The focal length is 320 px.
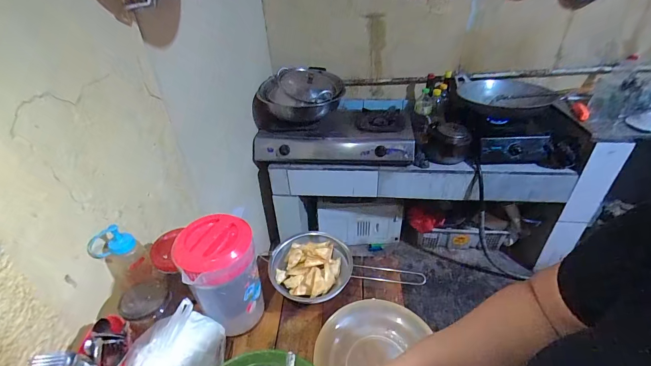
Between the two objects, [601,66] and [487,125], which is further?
[601,66]

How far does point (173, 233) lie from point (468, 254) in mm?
1610

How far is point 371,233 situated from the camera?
1829mm

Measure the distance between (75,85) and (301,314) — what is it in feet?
2.021

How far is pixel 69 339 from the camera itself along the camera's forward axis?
0.570m

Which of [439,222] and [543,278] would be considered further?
[439,222]

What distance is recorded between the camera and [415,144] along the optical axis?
1405mm

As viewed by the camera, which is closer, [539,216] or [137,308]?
[137,308]

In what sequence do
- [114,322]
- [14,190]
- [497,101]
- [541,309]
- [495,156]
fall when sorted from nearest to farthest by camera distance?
1. [541,309]
2. [14,190]
3. [114,322]
4. [495,156]
5. [497,101]

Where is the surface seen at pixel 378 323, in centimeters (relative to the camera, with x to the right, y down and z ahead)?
(10.2, 27.2, 62.2)

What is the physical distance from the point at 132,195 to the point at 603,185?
5.961 ft

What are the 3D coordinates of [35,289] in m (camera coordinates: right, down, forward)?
(-0.454, 0.167, 0.505)

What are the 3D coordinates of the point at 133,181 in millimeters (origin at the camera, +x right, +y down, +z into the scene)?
(-433, -2, 726)

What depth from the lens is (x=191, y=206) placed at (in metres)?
0.917

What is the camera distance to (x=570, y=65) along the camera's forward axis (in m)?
1.649

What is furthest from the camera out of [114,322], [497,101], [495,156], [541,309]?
[497,101]

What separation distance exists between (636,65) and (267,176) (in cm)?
198.1

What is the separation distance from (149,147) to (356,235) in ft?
4.151

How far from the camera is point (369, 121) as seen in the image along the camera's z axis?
158.2cm

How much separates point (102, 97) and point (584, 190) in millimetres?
1809

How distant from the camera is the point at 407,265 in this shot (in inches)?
69.12

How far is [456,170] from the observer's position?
1445 mm

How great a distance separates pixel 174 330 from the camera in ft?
1.638
